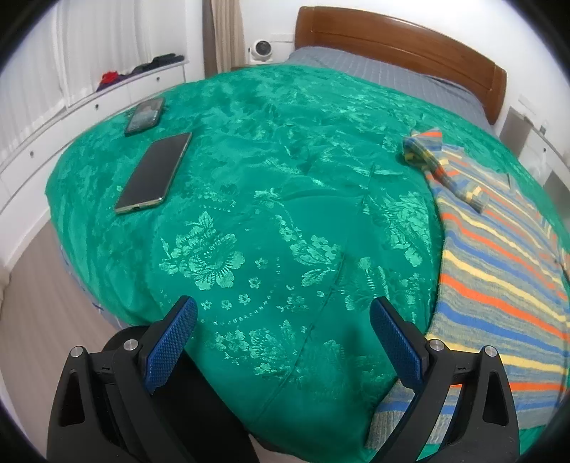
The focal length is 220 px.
i need the depth for the spot at x=276, y=235
=> 17 cm.
Which of the spot at x=358, y=343 and the spot at x=351, y=149 is at the front, depth-wise?
=> The spot at x=358, y=343.
distance from camera to the spot at x=228, y=127?
=> 30 cm.
